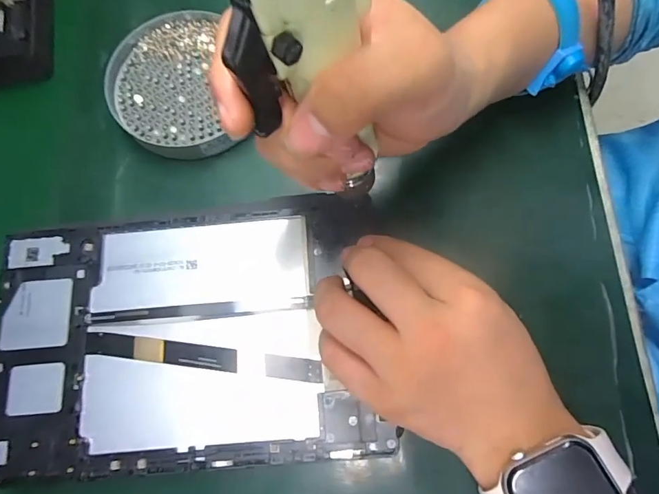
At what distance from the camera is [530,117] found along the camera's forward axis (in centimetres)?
32.0

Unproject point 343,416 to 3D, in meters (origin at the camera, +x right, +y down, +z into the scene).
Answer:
(0.008, 0.096, 0.242)

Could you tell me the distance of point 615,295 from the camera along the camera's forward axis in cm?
27.4

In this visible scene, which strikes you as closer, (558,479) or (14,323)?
(558,479)

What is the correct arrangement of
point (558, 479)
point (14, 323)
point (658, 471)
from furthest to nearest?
point (14, 323), point (658, 471), point (558, 479)

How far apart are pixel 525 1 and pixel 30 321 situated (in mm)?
343

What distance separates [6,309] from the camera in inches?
10.71

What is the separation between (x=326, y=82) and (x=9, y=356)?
25.6cm

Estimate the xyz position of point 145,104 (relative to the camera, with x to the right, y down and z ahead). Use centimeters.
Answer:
(-13.7, -10.7, 32.5)

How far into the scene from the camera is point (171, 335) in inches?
10.39

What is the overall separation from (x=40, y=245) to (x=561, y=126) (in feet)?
1.21

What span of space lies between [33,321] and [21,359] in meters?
0.02

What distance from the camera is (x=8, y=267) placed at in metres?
0.28

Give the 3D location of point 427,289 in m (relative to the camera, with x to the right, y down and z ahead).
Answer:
(0.047, 0.020, 0.205)

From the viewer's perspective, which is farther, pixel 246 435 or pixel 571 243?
pixel 571 243

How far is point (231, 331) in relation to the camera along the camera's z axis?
0.27 m

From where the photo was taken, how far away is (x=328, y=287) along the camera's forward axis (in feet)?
0.72

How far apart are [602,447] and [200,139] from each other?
1.002ft

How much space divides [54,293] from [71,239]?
0.116ft

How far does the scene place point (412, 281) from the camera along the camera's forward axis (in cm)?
20.7

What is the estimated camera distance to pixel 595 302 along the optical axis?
0.28m

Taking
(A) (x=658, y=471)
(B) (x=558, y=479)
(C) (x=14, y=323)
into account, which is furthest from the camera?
(C) (x=14, y=323)

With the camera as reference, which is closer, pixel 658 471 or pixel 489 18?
pixel 489 18
